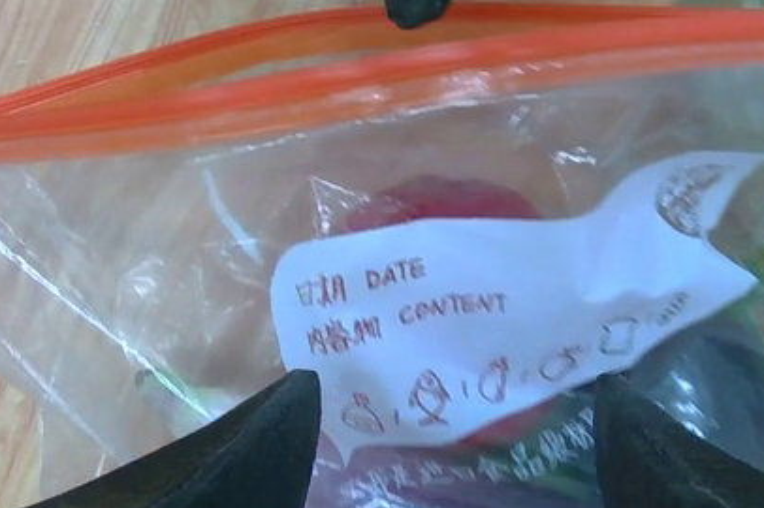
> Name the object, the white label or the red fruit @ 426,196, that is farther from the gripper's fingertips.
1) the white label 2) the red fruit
2
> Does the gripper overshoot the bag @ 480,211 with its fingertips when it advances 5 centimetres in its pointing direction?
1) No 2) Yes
2
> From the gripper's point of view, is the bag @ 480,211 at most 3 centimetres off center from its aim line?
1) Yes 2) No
1
